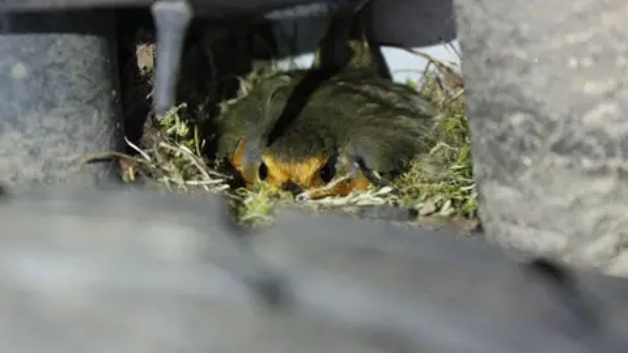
As far as I can tell, the robin near <326, 128> is 45.7 cm from the camera.
